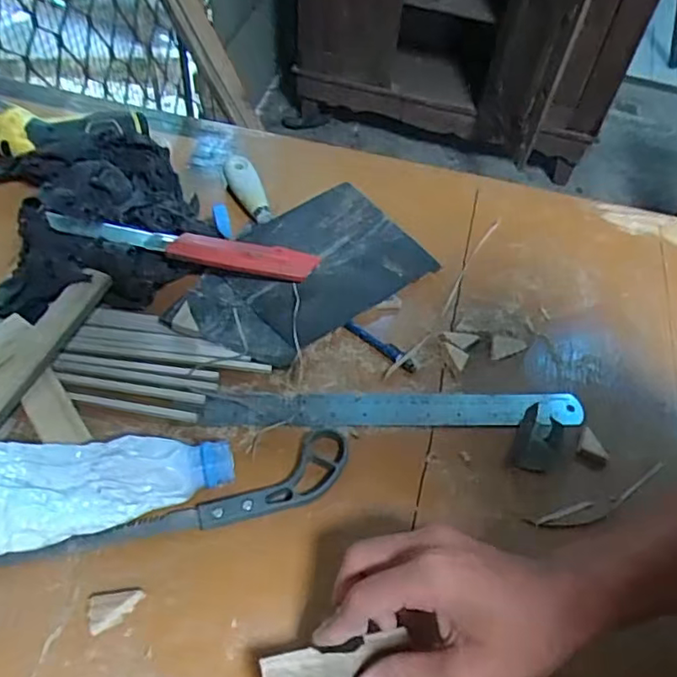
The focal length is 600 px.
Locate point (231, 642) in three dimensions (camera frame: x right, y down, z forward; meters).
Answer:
(-0.065, 0.184, 0.362)

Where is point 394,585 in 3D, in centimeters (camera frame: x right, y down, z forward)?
(2.9, 12.9, 31.2)

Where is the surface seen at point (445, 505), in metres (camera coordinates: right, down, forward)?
(0.078, 0.122, 0.435)

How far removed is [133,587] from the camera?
1.228 ft

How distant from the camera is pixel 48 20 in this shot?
1.101 m

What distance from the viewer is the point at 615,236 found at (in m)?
0.632

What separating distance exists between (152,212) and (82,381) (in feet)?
0.545

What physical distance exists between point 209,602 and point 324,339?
22.5 cm

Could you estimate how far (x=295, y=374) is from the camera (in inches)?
19.22

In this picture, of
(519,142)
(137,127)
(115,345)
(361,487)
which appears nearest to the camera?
(361,487)

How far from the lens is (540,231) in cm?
62.7

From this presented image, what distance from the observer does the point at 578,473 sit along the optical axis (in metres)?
0.450

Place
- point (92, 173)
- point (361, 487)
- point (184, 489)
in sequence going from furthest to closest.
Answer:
point (92, 173) → point (361, 487) → point (184, 489)

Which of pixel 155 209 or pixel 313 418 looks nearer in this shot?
pixel 313 418

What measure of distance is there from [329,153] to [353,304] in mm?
232

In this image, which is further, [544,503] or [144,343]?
[144,343]

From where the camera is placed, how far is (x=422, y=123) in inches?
76.52

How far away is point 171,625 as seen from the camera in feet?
1.193

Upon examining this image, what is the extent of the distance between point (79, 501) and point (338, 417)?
191 millimetres

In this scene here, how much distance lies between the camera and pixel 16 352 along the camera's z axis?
17.26 inches

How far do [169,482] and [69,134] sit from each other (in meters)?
0.390

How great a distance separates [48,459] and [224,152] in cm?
40.1
